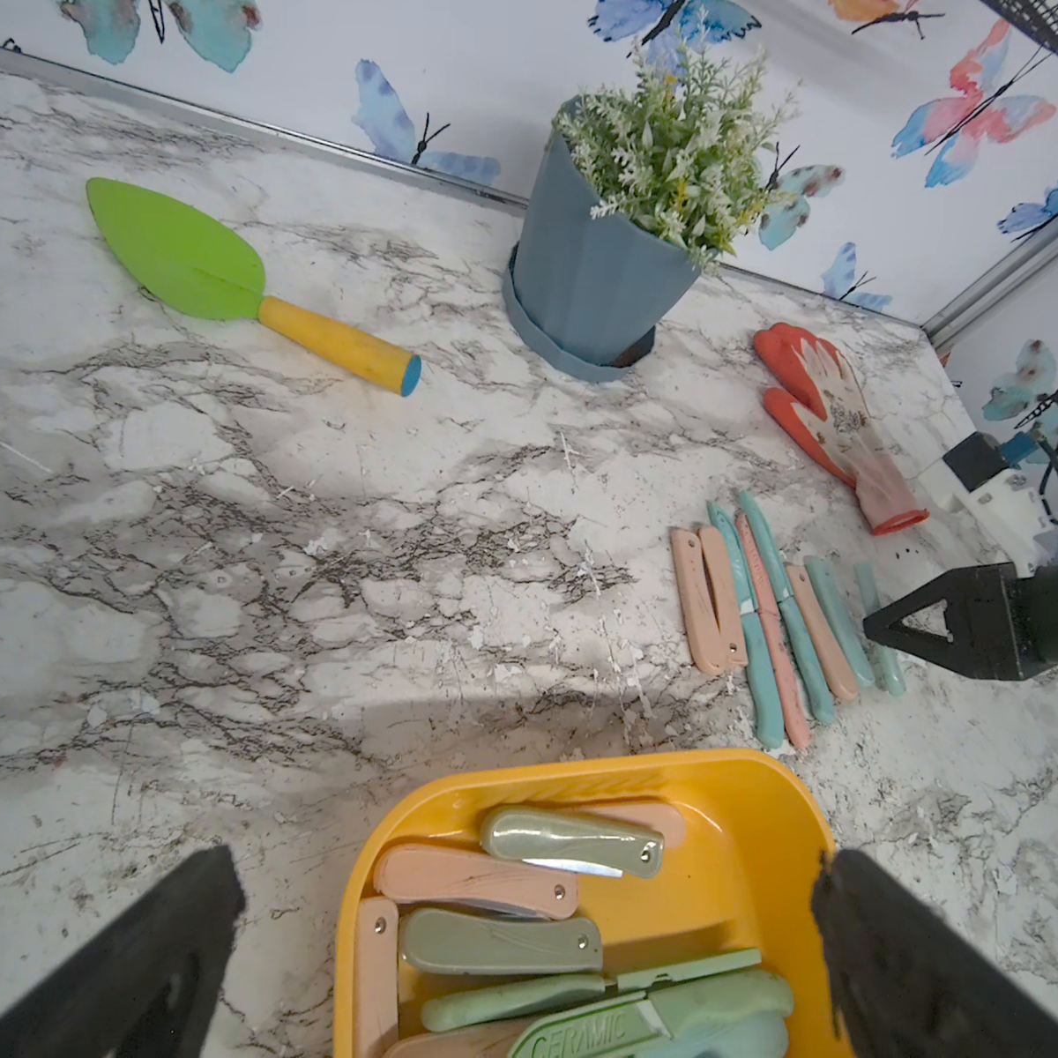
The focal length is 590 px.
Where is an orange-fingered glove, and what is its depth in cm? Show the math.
Location: (816, 406)
Endpoints: (775, 324), (886, 533)
Size in the image = √((886 − 775)² + (533 − 324)²) = 237 px
Actual size ≈ 21.5 cm
Depth = focal length × actual size ÷ size in the image = 590 × 21.5 ÷ 237 = 53.5 cm
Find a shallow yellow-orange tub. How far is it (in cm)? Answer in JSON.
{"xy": [728, 894], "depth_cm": 33.6}
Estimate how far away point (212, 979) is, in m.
0.088
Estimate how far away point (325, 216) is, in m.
0.431
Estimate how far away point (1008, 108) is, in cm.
57.5
